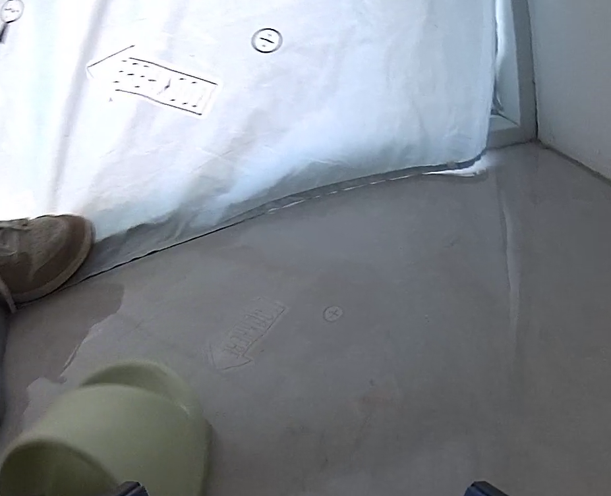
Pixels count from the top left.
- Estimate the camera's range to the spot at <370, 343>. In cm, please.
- 32.9 cm
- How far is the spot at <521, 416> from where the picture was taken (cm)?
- 24.8 cm
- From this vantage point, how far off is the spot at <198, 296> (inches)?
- 17.1 in
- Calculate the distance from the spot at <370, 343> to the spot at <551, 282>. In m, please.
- 0.153 m
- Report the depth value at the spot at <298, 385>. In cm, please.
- 30.8 cm
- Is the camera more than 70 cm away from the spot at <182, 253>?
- no
